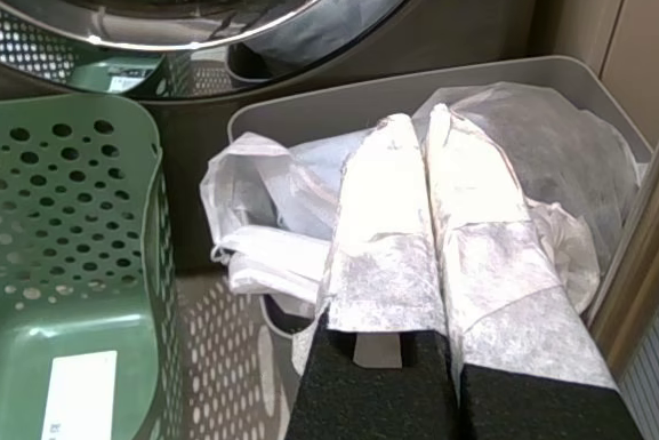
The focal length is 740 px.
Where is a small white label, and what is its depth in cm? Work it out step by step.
Pixel: (81, 375)
Edge pixels: (43, 419), (113, 426)
Span in pixels = √((113 − 43)² + (426 − 419)²) = 70 px
Real span ≈ 7.6 cm
Depth = focal length × real span ÷ span in pixels = 740 × 7.6 ÷ 70 = 80.3 cm
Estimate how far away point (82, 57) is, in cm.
64.9
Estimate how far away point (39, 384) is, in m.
0.81
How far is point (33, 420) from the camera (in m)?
0.78
